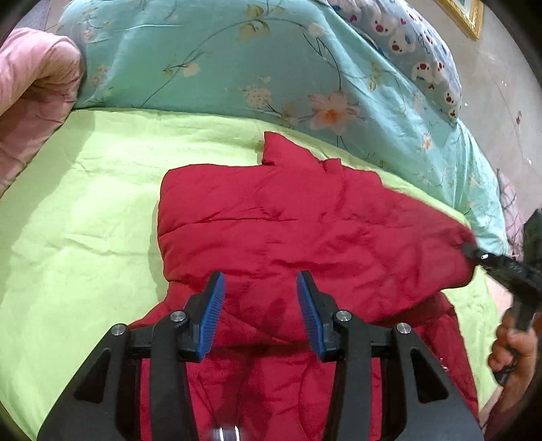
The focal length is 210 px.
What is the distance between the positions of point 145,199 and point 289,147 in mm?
242

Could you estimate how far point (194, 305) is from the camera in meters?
0.08

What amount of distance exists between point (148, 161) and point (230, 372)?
306 millimetres

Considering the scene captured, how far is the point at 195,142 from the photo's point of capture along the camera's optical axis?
1.128 feet

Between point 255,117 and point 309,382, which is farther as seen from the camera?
point 255,117

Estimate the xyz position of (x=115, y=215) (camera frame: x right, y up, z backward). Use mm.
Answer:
(-190, 8, -225)

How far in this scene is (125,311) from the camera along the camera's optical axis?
0.17 m

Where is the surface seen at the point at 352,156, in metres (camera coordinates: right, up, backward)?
(0.214, 0.153, -0.444)

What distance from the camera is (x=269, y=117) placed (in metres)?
0.38

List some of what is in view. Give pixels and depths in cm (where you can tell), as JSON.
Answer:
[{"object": "rolled pink blanket", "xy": [30, 91]}, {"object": "red quilted jacket", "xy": [305, 231]}, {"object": "folded turquoise floral quilt", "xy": [236, 61], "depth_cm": 28.9}, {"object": "blue patterned pillow", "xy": [416, 51]}, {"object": "light green bedsheet", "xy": [84, 203], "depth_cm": 21.3}]

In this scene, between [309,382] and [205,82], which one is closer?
[309,382]

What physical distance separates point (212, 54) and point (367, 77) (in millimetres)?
305

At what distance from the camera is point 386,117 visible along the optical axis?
36.5 cm

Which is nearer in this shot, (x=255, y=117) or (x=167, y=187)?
(x=167, y=187)

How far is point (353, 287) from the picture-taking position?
0.513ft

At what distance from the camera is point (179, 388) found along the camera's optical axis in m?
0.04

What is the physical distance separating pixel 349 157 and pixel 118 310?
0.51 metres

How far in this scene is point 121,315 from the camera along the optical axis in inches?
6.30
